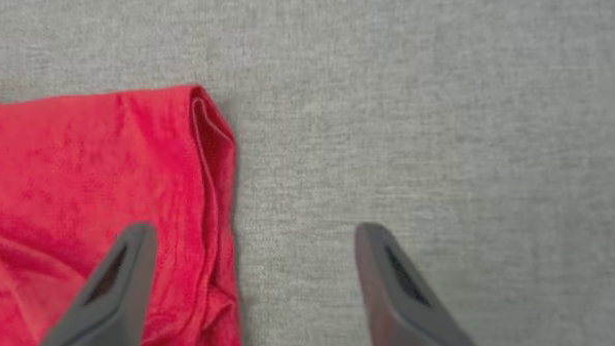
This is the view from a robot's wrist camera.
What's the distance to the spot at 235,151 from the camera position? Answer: 0.182 m.
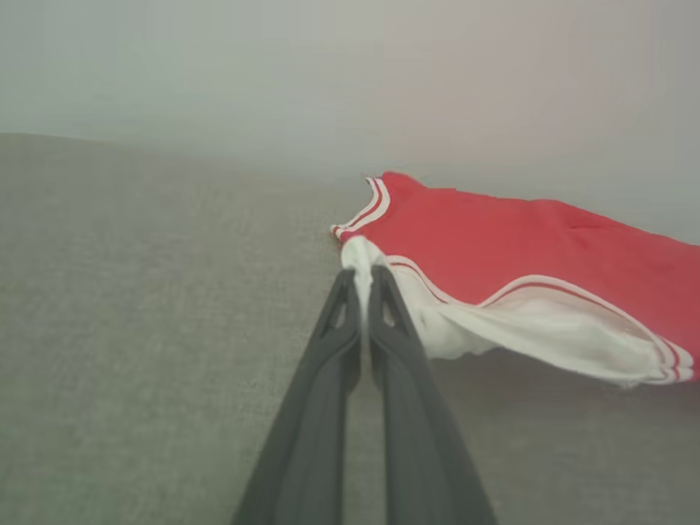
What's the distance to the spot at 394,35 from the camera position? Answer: 0.387 m.
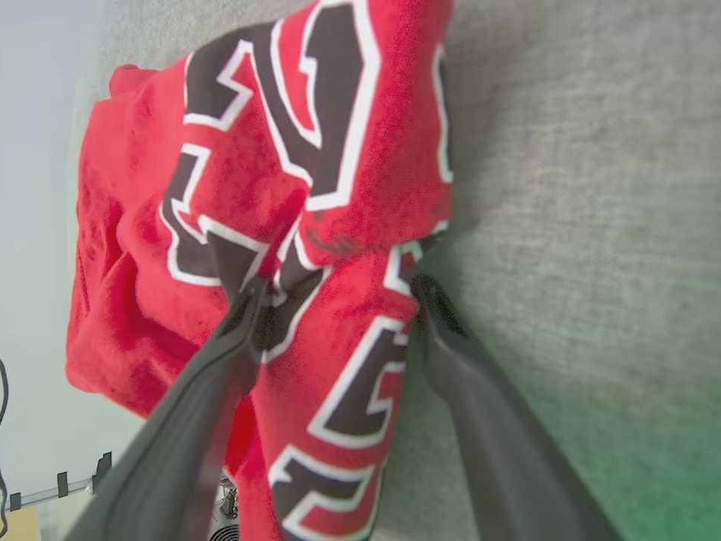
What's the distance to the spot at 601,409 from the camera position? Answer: 0.067 m.
